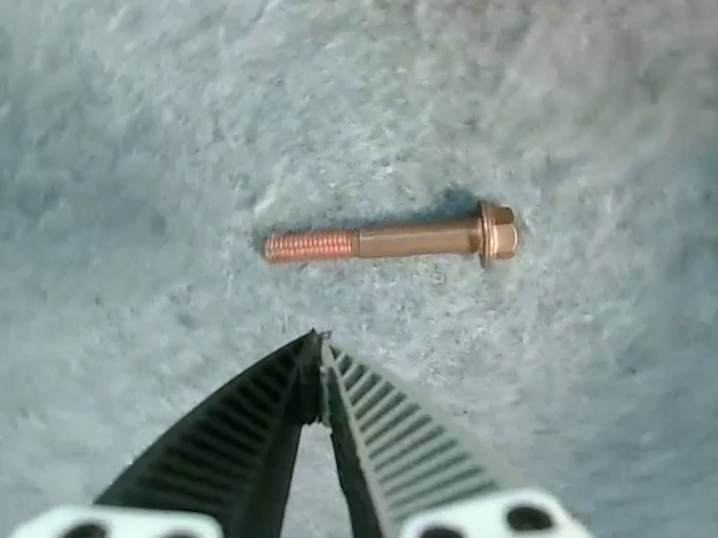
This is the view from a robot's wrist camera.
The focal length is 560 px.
the surface at (570, 488) z-depth (centimeters) ... 19.5
the surface at (361, 377) observed depth (centimeters) ... 11.3
lens-to-surface at (432, 162) distance (centimeters) ... 16.9
depth reading for the bolt seen at (391, 237) (centimeters) ... 17.1
the surface at (447, 64) camera distance (centimeters) ... 16.1
